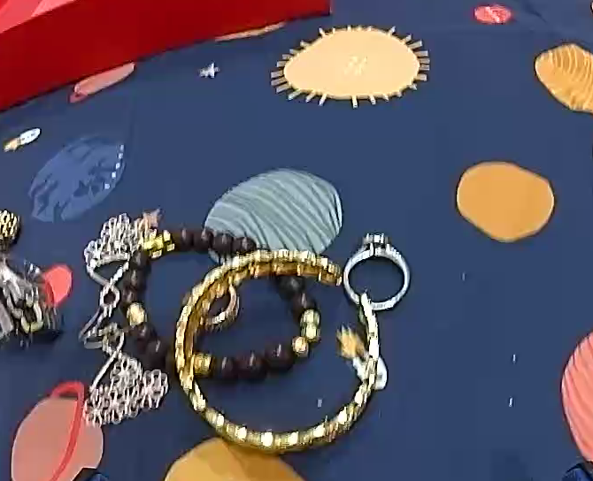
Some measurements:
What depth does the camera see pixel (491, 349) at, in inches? 5.7 inches.
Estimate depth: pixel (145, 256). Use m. 0.189 meters.
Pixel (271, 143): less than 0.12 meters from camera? No.
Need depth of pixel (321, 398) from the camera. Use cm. 14.5 centimeters.
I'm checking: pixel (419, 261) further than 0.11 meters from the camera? Yes.
